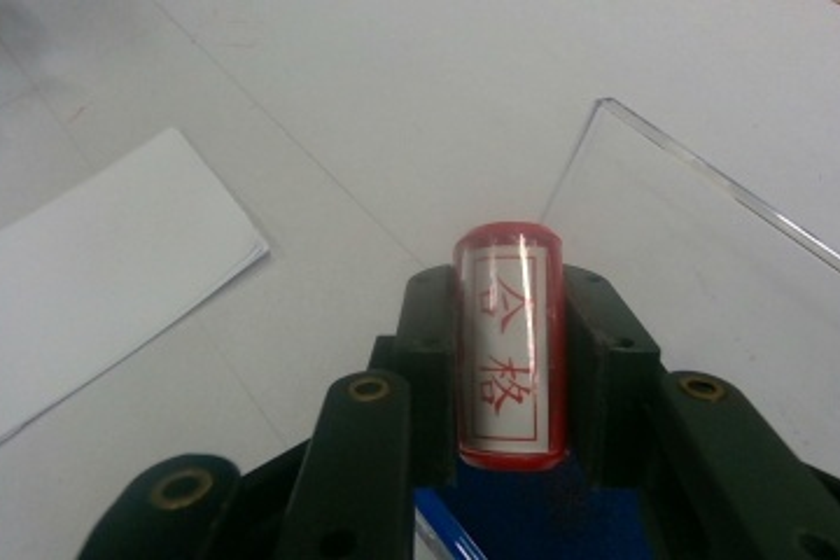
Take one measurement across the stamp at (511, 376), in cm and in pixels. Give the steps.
Real span: about 4.3 cm
Edge pixels: (508, 222), (513, 469)
Span in pixels = sqrt((513 - 508)^2 + (469 - 222)^2) = 247 px
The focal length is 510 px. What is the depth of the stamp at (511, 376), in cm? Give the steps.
Depth = focal length * real span / span in pixels = 510 * 4.3 / 247 = 8.9 cm
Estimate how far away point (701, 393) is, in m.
0.070
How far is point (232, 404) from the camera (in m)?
0.207
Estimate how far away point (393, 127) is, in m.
0.275
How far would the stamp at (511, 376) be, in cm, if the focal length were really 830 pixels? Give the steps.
Depth = focal length * real span / span in pixels = 830 * 4.3 / 247 = 14.4 cm
